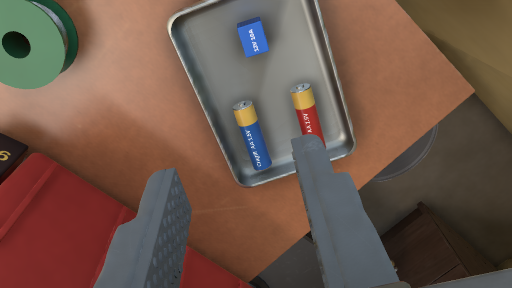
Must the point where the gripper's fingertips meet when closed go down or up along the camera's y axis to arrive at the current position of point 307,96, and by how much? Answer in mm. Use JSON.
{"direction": "up", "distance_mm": 42}

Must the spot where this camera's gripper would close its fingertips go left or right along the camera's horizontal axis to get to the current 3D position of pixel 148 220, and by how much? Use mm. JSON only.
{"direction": "left", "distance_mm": 26}

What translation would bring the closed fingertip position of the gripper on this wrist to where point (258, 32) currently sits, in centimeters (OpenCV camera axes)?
(0.8, -7.8, 9.3)

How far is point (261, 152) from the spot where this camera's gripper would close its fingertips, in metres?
0.13

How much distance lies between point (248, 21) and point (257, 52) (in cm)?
2.0

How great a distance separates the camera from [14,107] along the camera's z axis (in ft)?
0.93

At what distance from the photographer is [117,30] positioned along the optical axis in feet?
0.86

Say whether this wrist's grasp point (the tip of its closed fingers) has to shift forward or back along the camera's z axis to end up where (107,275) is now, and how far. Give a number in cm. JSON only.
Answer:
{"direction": "back", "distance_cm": 4.8}

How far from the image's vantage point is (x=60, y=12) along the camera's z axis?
253 millimetres

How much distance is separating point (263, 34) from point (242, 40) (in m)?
0.01

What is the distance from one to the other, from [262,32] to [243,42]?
0.042 feet

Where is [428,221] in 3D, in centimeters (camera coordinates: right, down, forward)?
(48.7, 21.9, 117.1)

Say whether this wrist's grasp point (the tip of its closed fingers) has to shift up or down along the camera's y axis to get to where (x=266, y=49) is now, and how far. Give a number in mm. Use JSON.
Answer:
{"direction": "up", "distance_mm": 69}

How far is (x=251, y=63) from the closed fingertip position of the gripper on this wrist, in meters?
0.13

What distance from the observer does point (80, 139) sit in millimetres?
295

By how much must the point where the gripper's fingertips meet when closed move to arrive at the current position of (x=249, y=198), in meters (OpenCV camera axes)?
(0.001, 0.031, 0.170)

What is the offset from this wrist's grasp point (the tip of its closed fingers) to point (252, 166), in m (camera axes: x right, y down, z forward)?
(0.004, 0.005, 0.154)

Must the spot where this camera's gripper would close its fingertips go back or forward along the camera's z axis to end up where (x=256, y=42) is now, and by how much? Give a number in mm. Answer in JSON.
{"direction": "forward", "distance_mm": 96}

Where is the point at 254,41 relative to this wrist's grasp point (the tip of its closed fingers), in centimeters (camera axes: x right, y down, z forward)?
(0.5, -7.3, 9.5)

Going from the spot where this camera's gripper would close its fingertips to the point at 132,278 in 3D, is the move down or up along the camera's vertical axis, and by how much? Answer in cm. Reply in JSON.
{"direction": "down", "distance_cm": 2.2}
